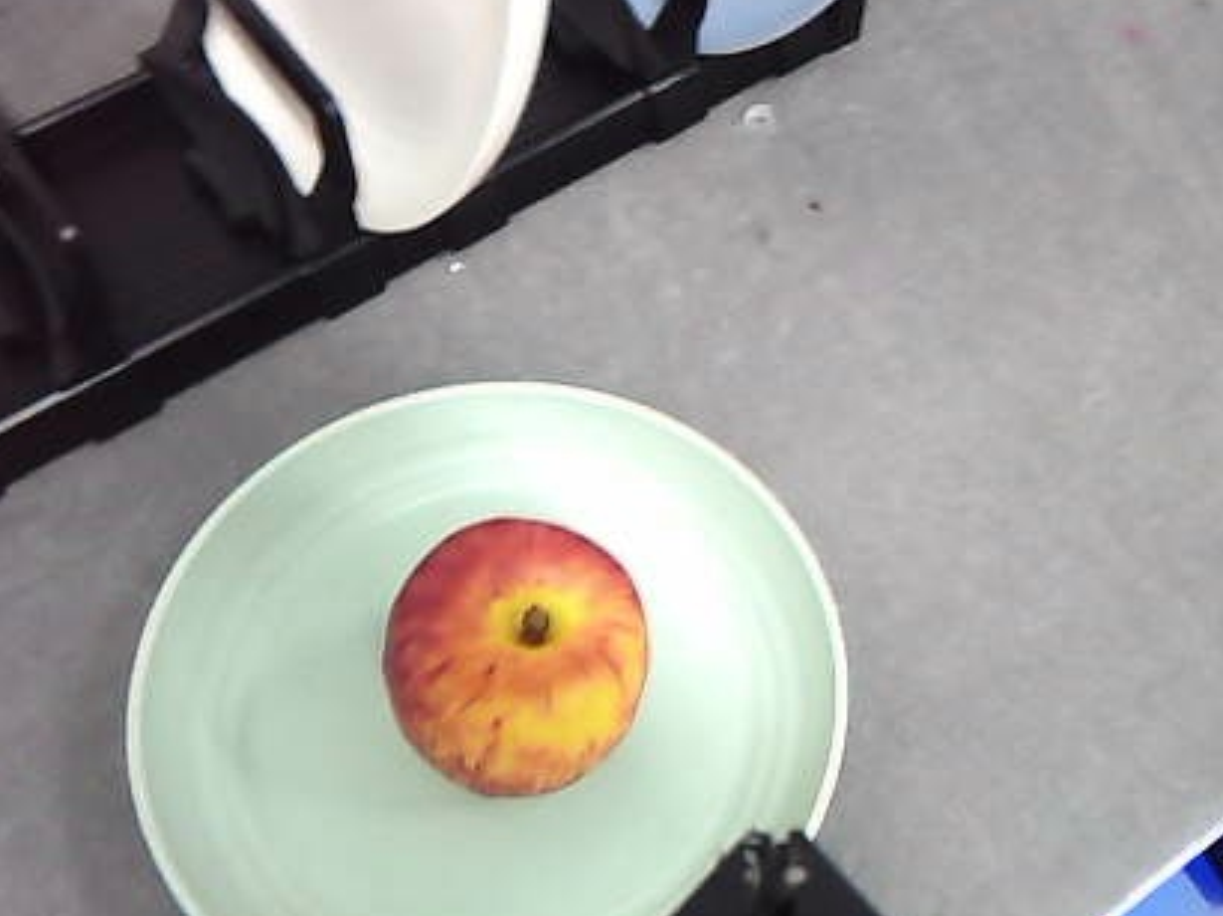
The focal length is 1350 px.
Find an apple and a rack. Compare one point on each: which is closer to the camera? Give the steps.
Apple: pixel (517, 625), depth ≈ 35.0 cm
Rack: pixel (144, 290), depth ≈ 44.8 cm
Comparison: 35.0 < 44.8
Closer: apple
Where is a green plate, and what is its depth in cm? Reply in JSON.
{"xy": [410, 908], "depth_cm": 37.4}
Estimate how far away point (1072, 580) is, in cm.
44.2
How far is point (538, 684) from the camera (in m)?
0.341
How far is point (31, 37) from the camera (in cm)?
50.4
